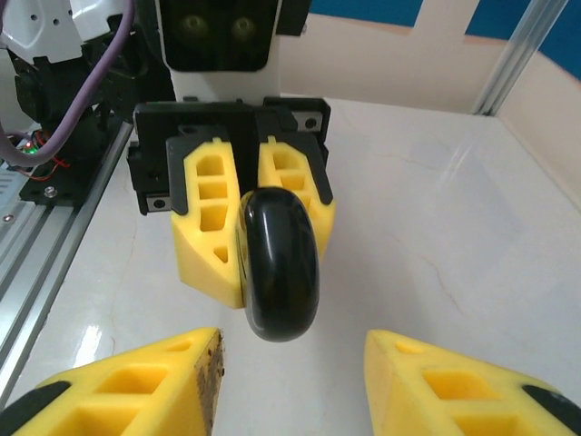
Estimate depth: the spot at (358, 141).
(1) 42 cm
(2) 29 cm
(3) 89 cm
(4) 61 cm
(4) 61 cm
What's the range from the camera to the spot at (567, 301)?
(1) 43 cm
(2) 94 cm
(1) 43 cm
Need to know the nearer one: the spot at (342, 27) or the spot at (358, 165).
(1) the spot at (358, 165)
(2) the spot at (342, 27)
(1) the spot at (358, 165)
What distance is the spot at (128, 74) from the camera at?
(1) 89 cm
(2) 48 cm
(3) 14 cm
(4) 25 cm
(4) 25 cm
